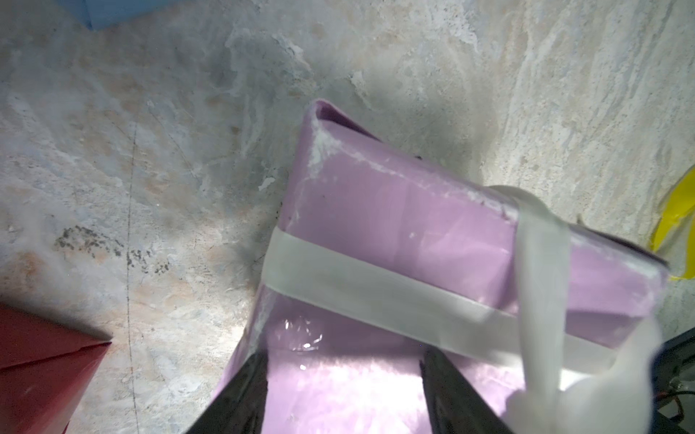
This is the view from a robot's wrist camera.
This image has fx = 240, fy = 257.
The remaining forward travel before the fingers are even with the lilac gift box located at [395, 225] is 13 millimeters.
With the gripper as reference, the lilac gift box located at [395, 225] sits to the right.
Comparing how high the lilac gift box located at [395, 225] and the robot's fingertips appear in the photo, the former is higher.
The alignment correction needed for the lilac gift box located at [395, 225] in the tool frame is 18 millimeters to the right and 49 millimeters up.
